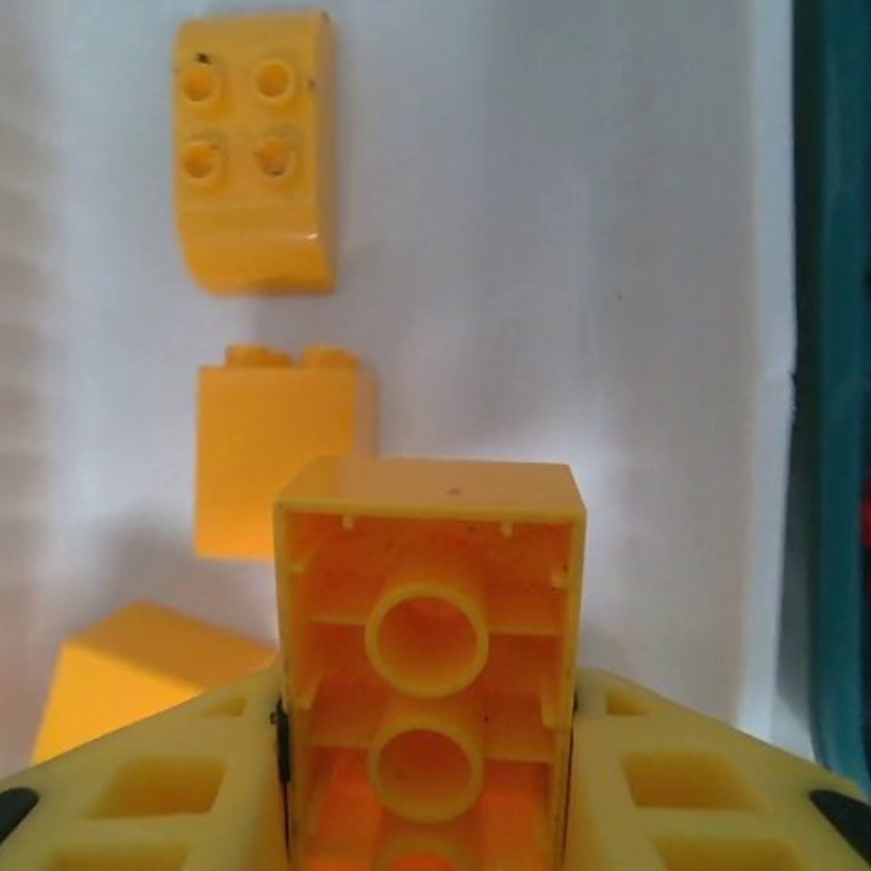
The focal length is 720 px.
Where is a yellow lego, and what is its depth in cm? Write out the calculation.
Position in the image: (253, 73)
Edge pixels: (174, 153), (334, 152)
Size in pixels = sqrt((334 - 174)^2 + (153 - 152)^2) = 160 px
Actual size: about 3.4 cm
Depth = focal length * actual size / size in pixels = 720 * 3.4 / 160 = 15.3 cm
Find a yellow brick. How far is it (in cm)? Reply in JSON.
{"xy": [149, 657], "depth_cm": 15.0}
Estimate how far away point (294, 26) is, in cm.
15.1
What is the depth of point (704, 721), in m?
0.075
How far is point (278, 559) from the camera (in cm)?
7.3
